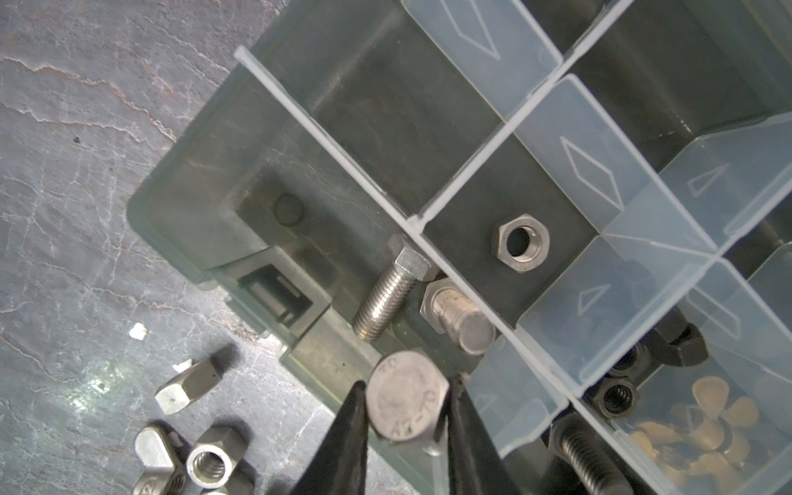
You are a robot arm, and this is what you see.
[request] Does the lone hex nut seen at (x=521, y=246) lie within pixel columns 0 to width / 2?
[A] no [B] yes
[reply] A
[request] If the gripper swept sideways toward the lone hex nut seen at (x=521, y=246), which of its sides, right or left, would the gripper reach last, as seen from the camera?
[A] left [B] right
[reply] B
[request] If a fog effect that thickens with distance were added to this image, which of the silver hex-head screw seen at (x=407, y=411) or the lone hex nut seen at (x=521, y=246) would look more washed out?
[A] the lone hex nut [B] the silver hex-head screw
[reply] A
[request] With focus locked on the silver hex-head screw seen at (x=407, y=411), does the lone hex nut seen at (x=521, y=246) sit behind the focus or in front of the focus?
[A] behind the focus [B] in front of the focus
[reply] A
